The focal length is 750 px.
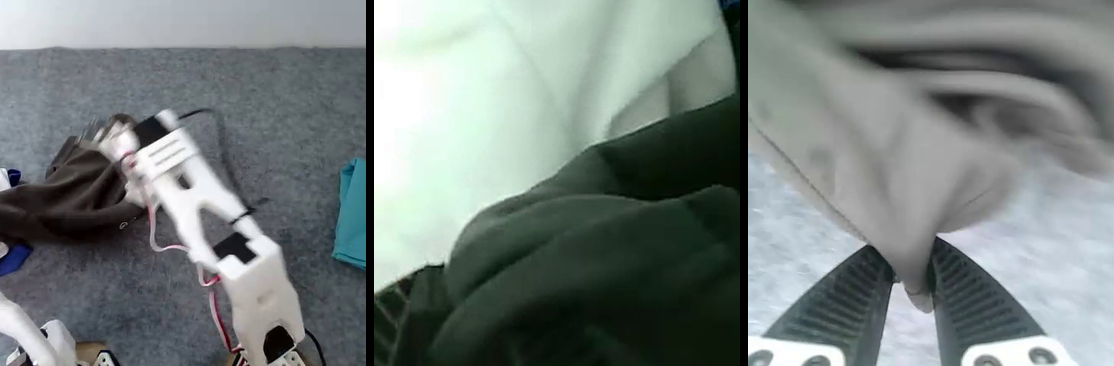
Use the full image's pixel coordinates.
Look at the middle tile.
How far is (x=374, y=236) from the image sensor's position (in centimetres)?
20.9

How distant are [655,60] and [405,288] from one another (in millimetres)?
112

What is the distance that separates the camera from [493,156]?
0.200 m

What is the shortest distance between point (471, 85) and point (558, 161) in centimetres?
3.1

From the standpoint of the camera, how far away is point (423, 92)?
207mm

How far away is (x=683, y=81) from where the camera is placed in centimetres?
21.6

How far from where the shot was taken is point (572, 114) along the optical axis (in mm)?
202

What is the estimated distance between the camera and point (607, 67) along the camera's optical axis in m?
0.206

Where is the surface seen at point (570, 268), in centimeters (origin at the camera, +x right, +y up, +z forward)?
(0.2, -1.3, 11.8)

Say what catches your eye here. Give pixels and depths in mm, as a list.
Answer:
- white shirt (522, 9): 205 mm

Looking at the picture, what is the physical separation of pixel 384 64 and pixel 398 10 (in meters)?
0.016

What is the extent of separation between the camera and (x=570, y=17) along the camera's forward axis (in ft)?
0.673

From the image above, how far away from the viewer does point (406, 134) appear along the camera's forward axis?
20.7cm

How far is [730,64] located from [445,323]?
0.145 meters

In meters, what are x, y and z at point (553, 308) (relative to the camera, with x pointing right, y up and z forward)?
(-0.001, -0.019, 0.116)
